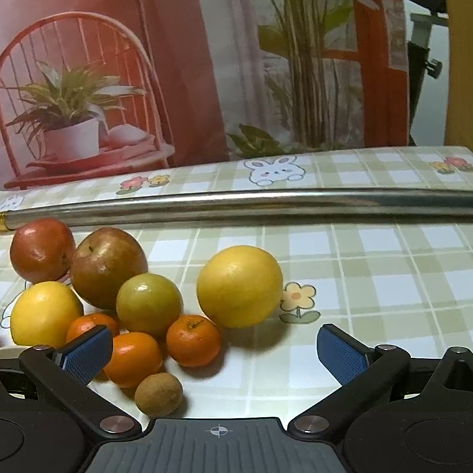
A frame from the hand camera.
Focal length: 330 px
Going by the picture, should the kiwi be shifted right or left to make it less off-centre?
right
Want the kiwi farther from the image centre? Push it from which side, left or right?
right
